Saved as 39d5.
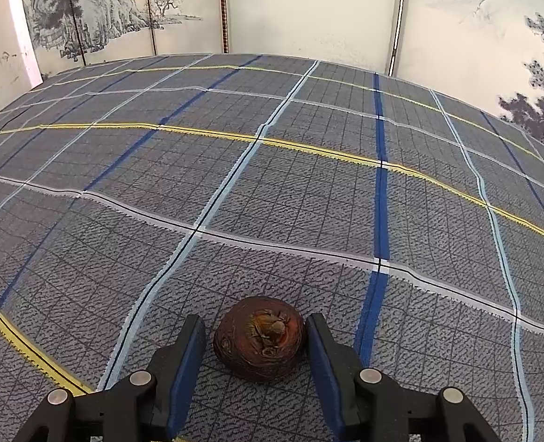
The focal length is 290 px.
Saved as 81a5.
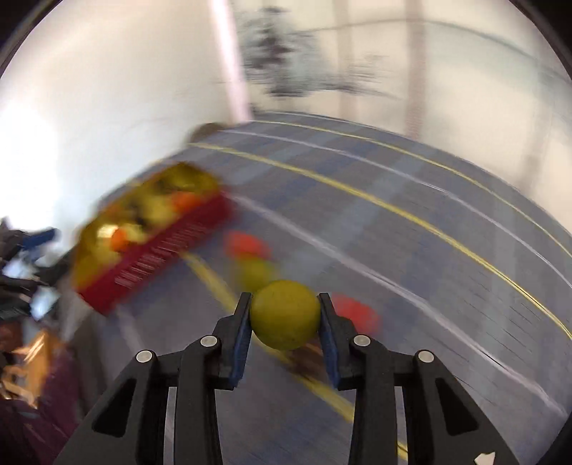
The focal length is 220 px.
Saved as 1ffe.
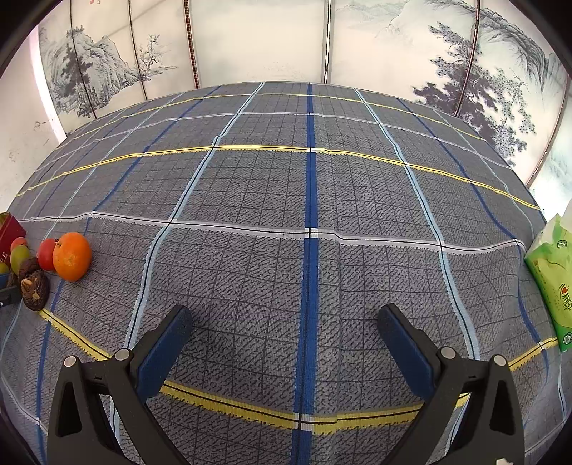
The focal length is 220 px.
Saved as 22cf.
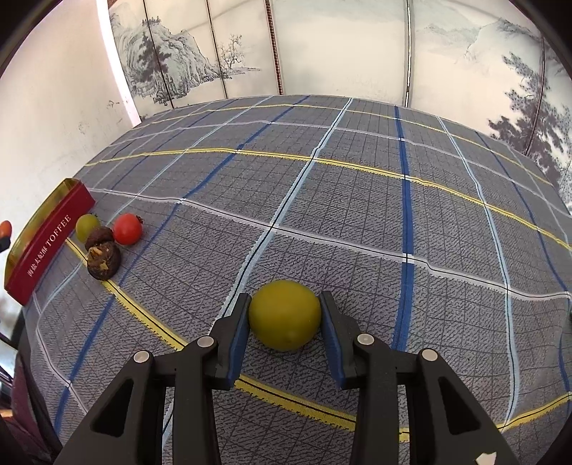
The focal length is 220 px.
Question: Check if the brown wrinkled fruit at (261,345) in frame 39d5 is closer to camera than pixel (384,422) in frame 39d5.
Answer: no

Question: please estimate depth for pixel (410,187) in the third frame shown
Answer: The depth of pixel (410,187) in the third frame shown is 6.9 inches.

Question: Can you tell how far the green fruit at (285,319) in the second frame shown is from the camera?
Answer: Along the camera's viewing axis, the green fruit at (285,319) in the second frame shown is 3.8 inches out.

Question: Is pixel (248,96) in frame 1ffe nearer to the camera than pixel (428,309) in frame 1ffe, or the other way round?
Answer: Between pixel (428,309) in frame 1ffe and pixel (248,96) in frame 1ffe, the one that comes first in depth is pixel (428,309) in frame 1ffe.

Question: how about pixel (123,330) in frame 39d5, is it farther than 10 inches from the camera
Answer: no

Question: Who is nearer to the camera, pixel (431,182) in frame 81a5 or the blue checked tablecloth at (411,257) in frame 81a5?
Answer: Out of pixel (431,182) in frame 81a5 and the blue checked tablecloth at (411,257) in frame 81a5, closest to the camera is the blue checked tablecloth at (411,257) in frame 81a5.

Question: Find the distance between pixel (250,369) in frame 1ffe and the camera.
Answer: From where the picture was taken, pixel (250,369) in frame 1ffe is about 3.8 inches away.

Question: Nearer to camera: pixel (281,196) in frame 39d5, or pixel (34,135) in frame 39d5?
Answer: Between pixel (281,196) in frame 39d5 and pixel (34,135) in frame 39d5, the one closer to the camera is pixel (281,196) in frame 39d5.

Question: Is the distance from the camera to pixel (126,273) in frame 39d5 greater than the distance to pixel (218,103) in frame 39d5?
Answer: no

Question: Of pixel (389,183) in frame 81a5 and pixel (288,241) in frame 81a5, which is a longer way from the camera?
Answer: Comparing pixel (389,183) in frame 81a5 with pixel (288,241) in frame 81a5, the object at greater depth is pixel (389,183) in frame 81a5.

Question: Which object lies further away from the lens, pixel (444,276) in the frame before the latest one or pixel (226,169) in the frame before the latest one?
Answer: Comparing pixel (444,276) in the frame before the latest one with pixel (226,169) in the frame before the latest one, the object at greater depth is pixel (226,169) in the frame before the latest one.

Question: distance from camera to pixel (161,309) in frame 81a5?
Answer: Pixel (161,309) in frame 81a5 has a depth from the camera of 7.5 inches.

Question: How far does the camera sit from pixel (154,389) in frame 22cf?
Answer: Pixel (154,389) in frame 22cf has a depth from the camera of 2.1 inches.

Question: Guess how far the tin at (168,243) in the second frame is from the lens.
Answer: Looking through the camera, the tin at (168,243) in the second frame is about 8.6 inches away.

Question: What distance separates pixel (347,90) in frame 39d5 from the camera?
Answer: The distance between the lens and pixel (347,90) in frame 39d5 is 13.7 inches.

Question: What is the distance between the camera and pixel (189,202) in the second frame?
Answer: The image puts pixel (189,202) in the second frame at a depth of 10.9 inches.

